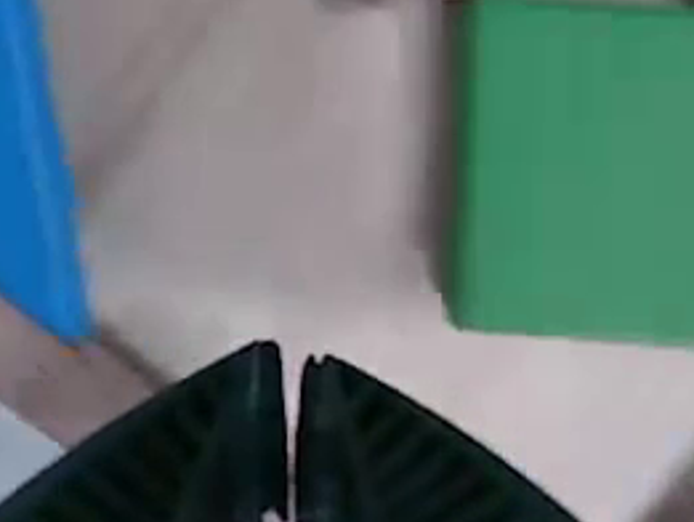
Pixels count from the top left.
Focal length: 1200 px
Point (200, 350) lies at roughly 13.9 centimeters from the camera.
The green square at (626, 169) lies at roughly 12.6 centimeters from the camera.
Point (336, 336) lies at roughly 13.9 centimeters from the camera.
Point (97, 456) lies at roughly 10.6 centimeters from the camera.
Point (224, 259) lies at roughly 13.7 centimeters from the camera.
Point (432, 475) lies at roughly 10.5 centimeters from the camera.
